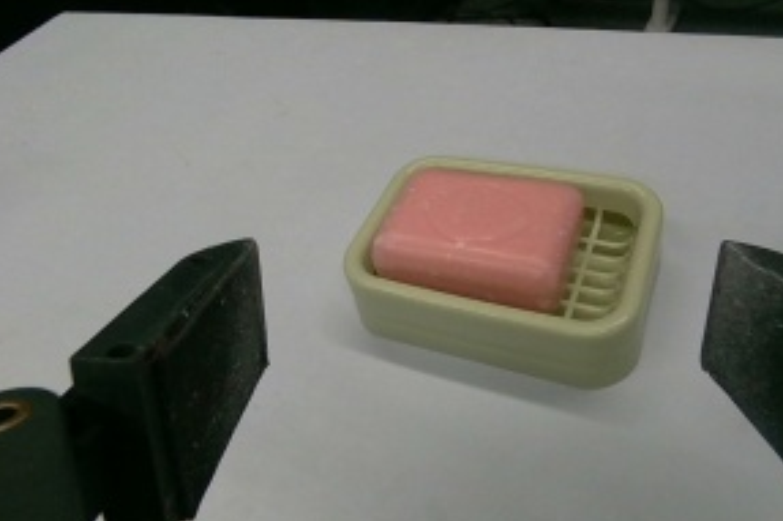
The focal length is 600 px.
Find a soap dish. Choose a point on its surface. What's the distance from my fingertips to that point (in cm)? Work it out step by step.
Where the fingertips would meet: pixel (482, 288), depth ≈ 11.2 cm
Soap dish: pixel (571, 345), depth ≈ 21.0 cm
Forward = object depth − fingertip depth = 21.0 − 11.2 = 9.8 cm
Right of the fingertips ≈ 3.9 cm
Down from the fingertips ≈ 2.6 cm
Distance = √(forward² + right² + down²) = √(9.8² + 3.9² + 2.6²) = 10.9 cm
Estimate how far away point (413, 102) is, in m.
0.376
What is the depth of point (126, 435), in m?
0.066
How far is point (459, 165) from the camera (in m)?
0.277
